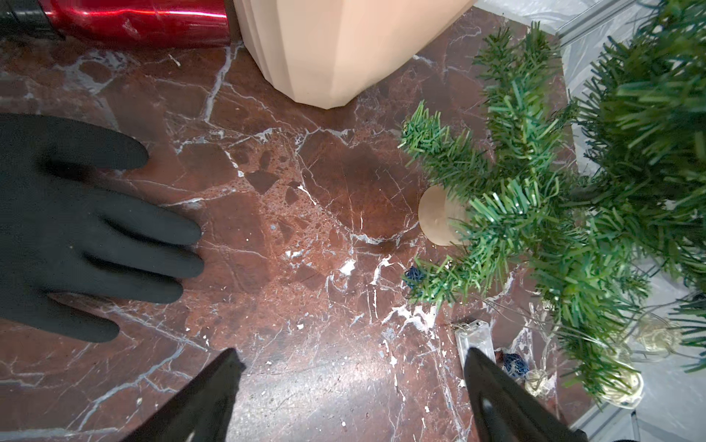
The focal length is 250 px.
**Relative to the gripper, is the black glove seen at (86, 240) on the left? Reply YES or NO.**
YES.

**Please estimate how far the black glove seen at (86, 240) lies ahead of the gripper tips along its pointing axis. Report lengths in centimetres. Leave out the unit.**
8.9

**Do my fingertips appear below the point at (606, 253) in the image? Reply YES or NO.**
YES.

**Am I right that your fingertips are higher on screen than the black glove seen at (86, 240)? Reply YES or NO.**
NO.

